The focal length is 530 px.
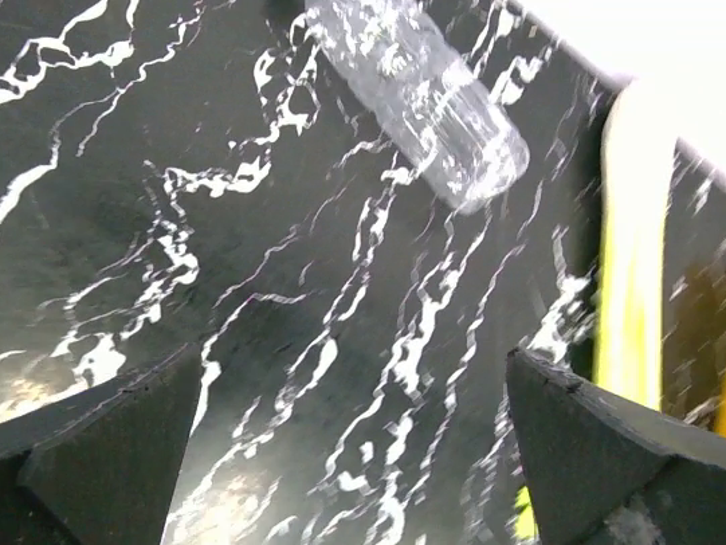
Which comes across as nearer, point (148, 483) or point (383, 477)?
point (148, 483)

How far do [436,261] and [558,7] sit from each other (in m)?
0.24

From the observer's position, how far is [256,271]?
323mm

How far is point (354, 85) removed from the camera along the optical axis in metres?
0.37

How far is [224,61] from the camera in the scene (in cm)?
34.2

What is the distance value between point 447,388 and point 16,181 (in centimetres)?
28.8

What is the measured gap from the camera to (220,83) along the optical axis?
33.8 cm

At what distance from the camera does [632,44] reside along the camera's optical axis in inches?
16.90

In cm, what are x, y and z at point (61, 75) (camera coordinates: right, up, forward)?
(-17.6, 11.4, 30.4)

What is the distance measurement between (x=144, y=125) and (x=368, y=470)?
0.25m

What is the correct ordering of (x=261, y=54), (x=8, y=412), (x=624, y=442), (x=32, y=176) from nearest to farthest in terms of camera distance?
1. (x=624, y=442)
2. (x=8, y=412)
3. (x=32, y=176)
4. (x=261, y=54)

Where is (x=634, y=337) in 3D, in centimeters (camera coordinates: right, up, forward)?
(20.2, -4.9, 38.9)

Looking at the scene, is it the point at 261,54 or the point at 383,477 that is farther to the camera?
the point at 261,54

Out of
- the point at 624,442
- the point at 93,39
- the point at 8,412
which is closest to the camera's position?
the point at 624,442

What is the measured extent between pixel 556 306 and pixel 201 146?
27.8 centimetres

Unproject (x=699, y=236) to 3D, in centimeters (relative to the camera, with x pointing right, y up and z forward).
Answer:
(30.3, 3.2, 47.2)

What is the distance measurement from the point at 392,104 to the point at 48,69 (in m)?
0.22

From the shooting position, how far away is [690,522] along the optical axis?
0.214 feet

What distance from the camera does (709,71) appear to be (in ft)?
1.37

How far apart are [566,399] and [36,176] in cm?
30.0

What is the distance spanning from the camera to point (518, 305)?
0.39 m

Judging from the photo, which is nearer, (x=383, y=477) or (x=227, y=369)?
(x=227, y=369)

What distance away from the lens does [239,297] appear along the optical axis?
1.037 feet
